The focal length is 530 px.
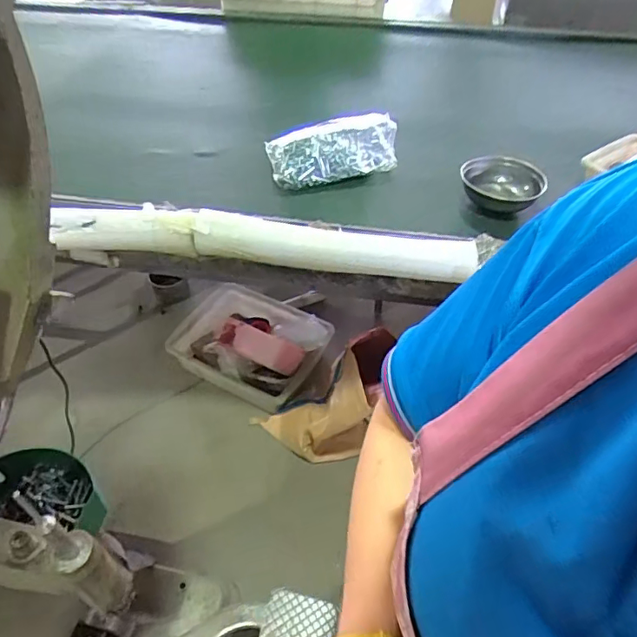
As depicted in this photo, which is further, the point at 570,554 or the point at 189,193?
the point at 189,193

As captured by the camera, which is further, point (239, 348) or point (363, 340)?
point (239, 348)

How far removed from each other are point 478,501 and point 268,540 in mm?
1350

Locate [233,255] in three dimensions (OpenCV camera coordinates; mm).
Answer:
(-156, -116, 970)

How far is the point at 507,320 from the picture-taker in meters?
0.28

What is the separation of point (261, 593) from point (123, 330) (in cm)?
122.2

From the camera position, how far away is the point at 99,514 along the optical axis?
0.62 metres

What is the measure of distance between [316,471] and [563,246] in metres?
1.41

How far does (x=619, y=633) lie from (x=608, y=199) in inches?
6.92

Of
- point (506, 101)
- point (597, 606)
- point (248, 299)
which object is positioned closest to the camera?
point (597, 606)

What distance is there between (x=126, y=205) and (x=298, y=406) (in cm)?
89.8

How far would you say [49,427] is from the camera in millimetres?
2141

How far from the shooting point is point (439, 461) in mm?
252

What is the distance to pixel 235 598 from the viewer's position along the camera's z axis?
4.237 feet

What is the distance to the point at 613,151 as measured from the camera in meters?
1.05

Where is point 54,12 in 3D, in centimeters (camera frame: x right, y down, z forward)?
(-79.7, -92.3, 159.0)

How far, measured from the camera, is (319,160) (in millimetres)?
1096

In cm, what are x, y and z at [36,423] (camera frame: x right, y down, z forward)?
(-112.2, 41.6, 209.4)

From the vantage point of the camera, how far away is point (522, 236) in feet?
0.95

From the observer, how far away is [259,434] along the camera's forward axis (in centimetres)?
180.7

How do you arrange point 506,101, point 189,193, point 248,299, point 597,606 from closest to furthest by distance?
point 597,606
point 189,193
point 506,101
point 248,299

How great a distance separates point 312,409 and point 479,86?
102.6 cm

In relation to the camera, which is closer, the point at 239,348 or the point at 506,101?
the point at 506,101
